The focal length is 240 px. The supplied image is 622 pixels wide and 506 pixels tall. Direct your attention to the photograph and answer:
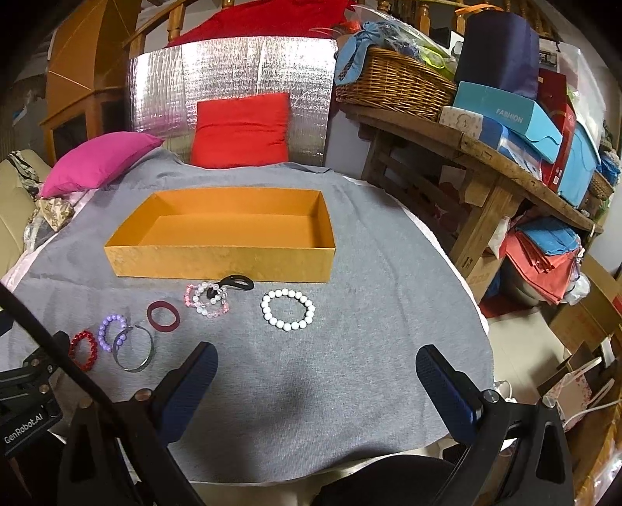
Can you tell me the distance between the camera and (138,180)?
556 millimetres

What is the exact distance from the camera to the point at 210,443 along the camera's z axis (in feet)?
0.57

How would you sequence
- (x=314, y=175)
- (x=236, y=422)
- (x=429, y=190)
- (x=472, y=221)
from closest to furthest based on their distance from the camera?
(x=236, y=422)
(x=472, y=221)
(x=314, y=175)
(x=429, y=190)

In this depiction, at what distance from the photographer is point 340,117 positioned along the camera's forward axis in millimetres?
964

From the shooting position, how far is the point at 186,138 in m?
0.90

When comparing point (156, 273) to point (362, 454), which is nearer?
point (362, 454)

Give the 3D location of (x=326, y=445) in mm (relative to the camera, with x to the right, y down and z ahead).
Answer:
(12, 174, 197)

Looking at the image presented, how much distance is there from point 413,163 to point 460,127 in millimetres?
448

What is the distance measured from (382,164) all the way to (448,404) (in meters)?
1.22

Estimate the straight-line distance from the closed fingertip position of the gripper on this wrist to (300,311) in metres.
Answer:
0.18

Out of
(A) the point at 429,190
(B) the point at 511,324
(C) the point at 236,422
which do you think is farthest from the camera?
(B) the point at 511,324

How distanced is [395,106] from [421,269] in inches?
21.45

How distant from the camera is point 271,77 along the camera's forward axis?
77.7 centimetres

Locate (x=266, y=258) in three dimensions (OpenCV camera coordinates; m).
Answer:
(-0.066, -0.021, 0.320)

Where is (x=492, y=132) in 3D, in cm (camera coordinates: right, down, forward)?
(44.4, -35.4, 39.3)

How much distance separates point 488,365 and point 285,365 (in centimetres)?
30.8

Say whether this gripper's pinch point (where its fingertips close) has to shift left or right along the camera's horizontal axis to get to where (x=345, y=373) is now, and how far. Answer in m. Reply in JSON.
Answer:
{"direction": "right", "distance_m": 0.033}

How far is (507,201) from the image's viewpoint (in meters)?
0.47

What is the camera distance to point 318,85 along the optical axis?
2.696ft

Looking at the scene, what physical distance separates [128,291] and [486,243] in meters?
0.84

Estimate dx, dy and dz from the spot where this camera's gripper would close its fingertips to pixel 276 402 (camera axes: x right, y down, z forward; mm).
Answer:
(-41, 95, 89)

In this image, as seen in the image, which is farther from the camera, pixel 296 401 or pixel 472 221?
pixel 472 221

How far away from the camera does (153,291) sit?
0.29 metres

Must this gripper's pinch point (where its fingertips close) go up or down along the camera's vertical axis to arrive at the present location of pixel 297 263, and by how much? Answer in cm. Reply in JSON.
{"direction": "up", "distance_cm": 5.1}

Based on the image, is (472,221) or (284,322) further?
(472,221)

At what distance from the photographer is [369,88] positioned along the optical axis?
1.867 feet

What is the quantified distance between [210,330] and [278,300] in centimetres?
9.9
